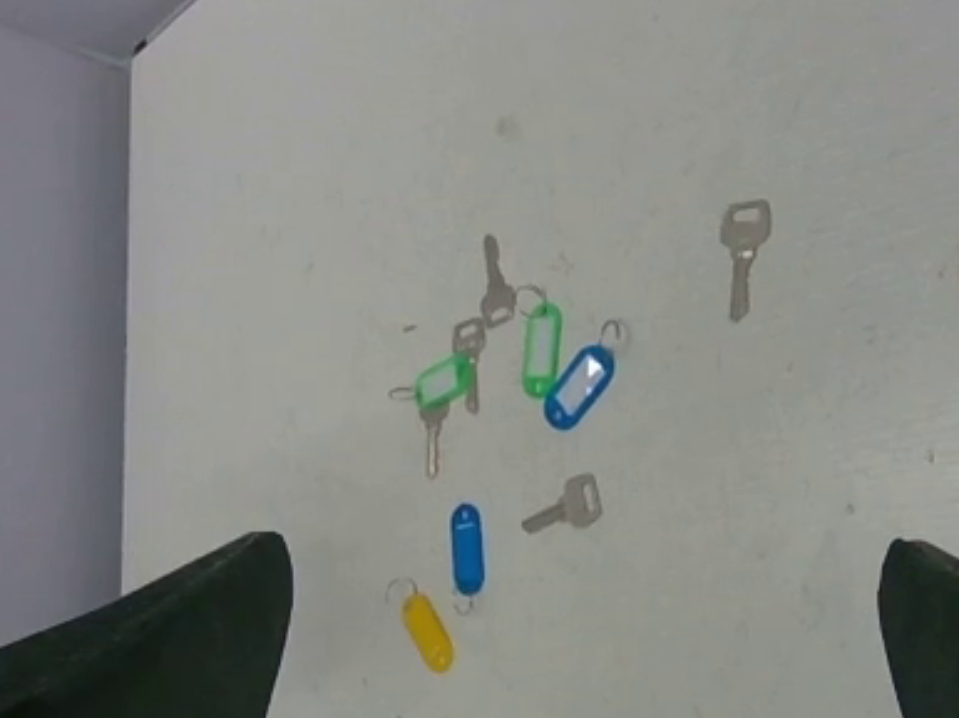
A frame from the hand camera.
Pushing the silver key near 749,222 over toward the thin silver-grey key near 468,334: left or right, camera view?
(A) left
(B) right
(A) left
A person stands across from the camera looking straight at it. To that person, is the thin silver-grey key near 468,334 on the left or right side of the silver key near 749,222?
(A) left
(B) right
(B) right
